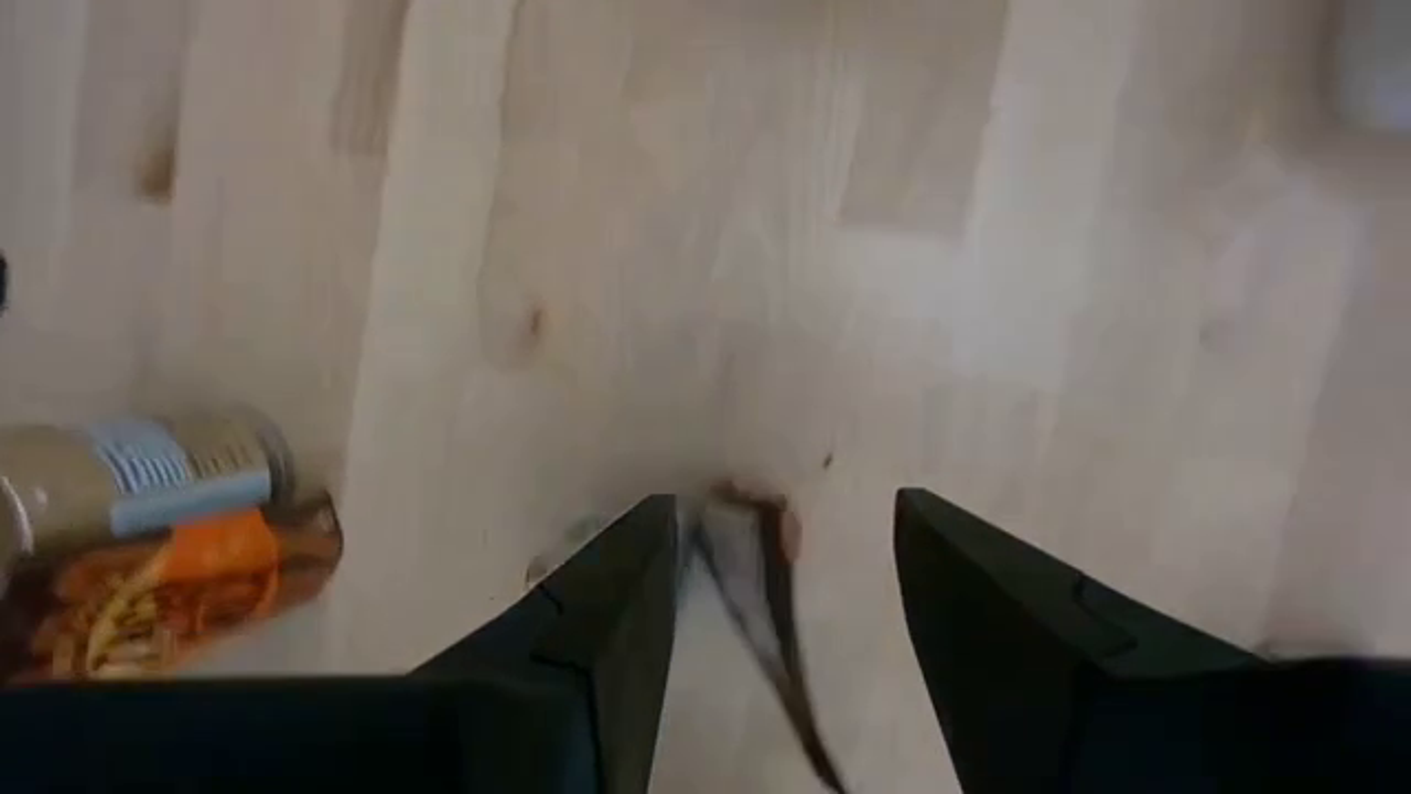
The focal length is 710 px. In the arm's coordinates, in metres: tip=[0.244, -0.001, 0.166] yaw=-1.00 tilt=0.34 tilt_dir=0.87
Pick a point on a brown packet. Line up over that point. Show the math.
Brown packet: pixel (115, 607)
Where the gripper would land: (780, 429)
Gap right in the image ~ -0.210 m
Gap up in the image ~ -0.052 m
Image right, in the arm's axes = (cos(yaw), sin(yaw)) = (cos(-1.00), sin(-1.00)) = (0.540, -0.841)
Image up, in the arm's axes = (-sin(yaw), cos(yaw)) = (0.841, 0.540)
Move = gap right * image right + gap up * image up = -0.210 * (0.540, -0.841) + (-0.052) * (0.841, 0.540) = (-0.157, 0.149) m
Target = tip + move = (0.244, -0.001) + (-0.157, 0.149) = (0.087, 0.148) m
Length of the move = sqrt((-0.157)**2 + 0.149**2) = 0.216 m
Lined up already (within 0.02 m)? 0.216 >= 0.02, so no
